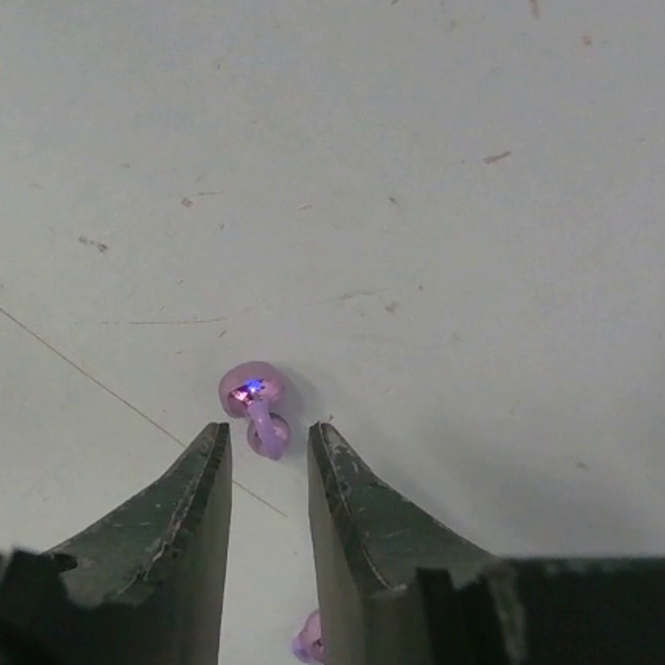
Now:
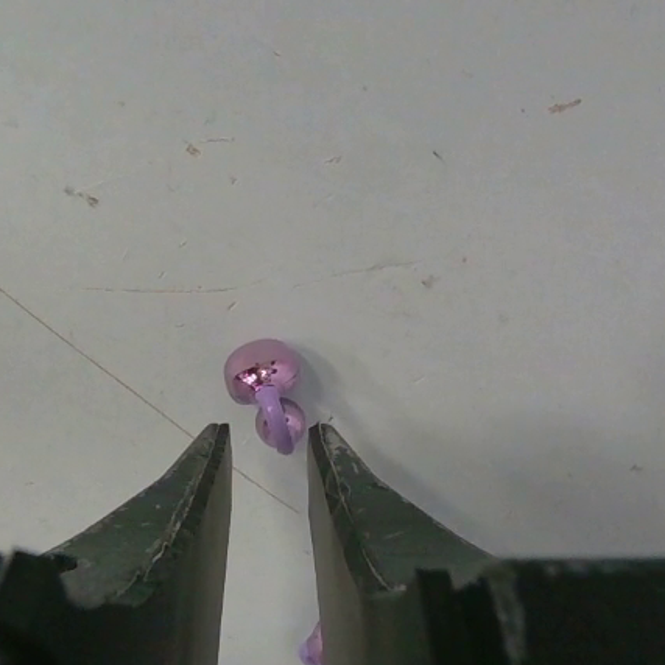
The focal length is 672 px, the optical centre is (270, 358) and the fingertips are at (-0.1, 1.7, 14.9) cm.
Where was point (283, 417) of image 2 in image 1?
[271, 428]
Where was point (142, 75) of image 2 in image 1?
[143, 142]
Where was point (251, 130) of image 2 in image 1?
[236, 184]
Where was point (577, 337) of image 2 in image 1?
[523, 352]
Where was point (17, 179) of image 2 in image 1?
[38, 231]
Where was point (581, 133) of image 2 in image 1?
[515, 179]
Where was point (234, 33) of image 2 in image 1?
[220, 106]
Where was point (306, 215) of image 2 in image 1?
[284, 254]
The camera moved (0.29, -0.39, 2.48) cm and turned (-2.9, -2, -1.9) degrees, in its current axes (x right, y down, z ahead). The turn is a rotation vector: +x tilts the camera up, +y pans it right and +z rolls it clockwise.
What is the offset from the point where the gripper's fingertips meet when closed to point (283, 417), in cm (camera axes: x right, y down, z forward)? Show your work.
In image 1: (271, 428)
Lens distortion: small
With the camera's turn undone = (271, 428) rotated by (2.9, 2, 1.9) degrees = (293, 394)
Shift in y = 394 - 417 = -23 px
Pixels from centre = 394 - 358 = 36 px
Depth = (focal length × move down - pixels from centre × move ahead) / shift = (672 × (-0.39) - 36 × 2.48) / (-23) = (-262.08 - 89.28) / (-23) = -351.36 / (-23) = 15.3 cm
Right of the camera = (x - centre x) × depth / focal length = (283 - 270) × 15.3 / 672 = 0.3 cm
Down from the camera = (y - centre y) × depth / focal length = (417 - 358) × 15.3 / 672 = 1.3 cm
From the fingertips = (right, down, depth) - fingertips = (0.3, 1.3, 15.3) - (-0.1, 1.7, 14.9) = (0.4, -0.4, 0.4) cm
Between the fingers? yes
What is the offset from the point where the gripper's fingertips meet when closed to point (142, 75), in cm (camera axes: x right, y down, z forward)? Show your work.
In image 1: (143, 142)
Lens distortion: small
With the camera's turn undone = (143, 142) rotated by (2.9, 2, 1.9) degrees = (173, 101)
Shift in x = 173 - 142 = 31 px
Pixels from centre = 173 - 270 = -97 px
Depth = (focal length × move right - pixels from centre × move ahead) / shift = (672 × 0.29 - (-97) × 2.48) / 31 = (194.88 - (-240.56)) / 31 = 435.44 / 31 = 14.0 cm
Right of the camera = (x - centre x) × depth / focal length = (142 - 270) × 14.0 / 672 = -2.7 cm
Down from the camera = (y - centre y) × depth / focal length = (75 - 358) × 14.0 / 672 = -5.9 cm
From the fingertips = (right, down, depth) - fingertips = (-2.7, -5.9, 14.0) - (-0.1, 1.7, 14.9) = (-2.6, -7.6, -0.9) cm
Between the fingers? no
